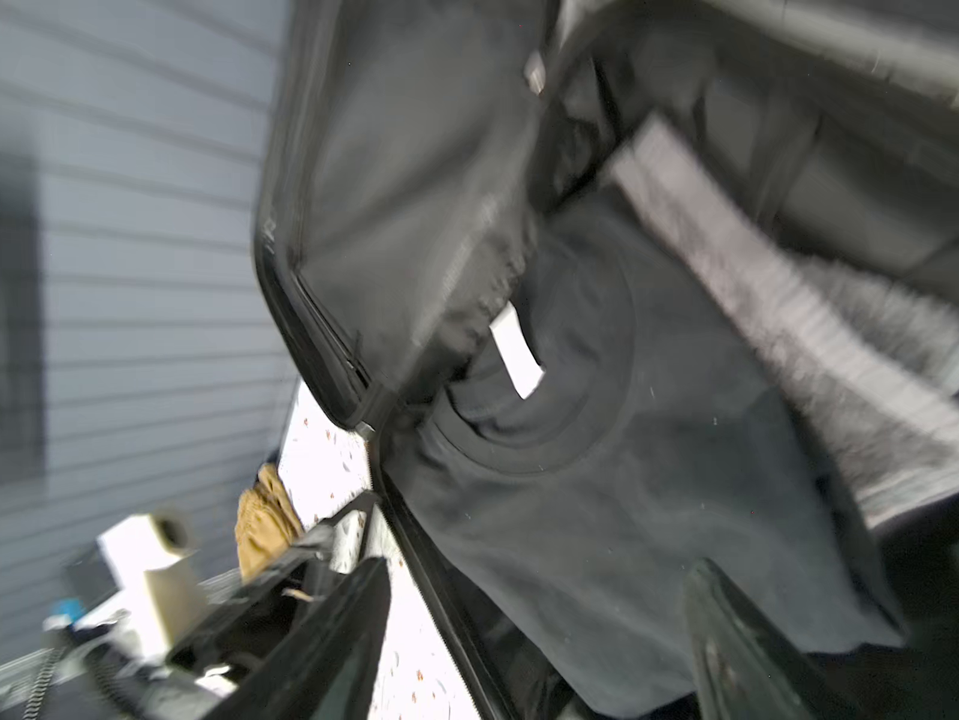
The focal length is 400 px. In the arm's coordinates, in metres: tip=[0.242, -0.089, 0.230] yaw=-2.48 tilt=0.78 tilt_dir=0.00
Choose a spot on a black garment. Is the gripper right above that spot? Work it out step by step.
Black garment: at (651, 466)
Going straight down, the gripper lands at: (696, 454)
Gap right in the image ≈ -0.024 m
Gap up in the image ≈ -0.011 m
Image right, in the arm's axes = (cos(yaw), sin(yaw)) = (cos(-2.48), sin(-2.48)) = (-0.789, -0.614)
Image up, in the arm's axes = (-sin(yaw), cos(yaw)) = (0.614, -0.789)
Move = gap right × image right + gap up × image up = -0.024 × (-0.789, -0.614) + (-0.011) × (0.614, -0.789) = (0.012, 0.023) m
Goal = tip + move = (0.242, -0.089) + (0.012, 0.023) = (0.254, -0.066) m
Distance to move = √(0.012² + 0.023²) = 0.026 m
Lined up (within 0.02 m)? 0.026 ≥ 0.02, so no
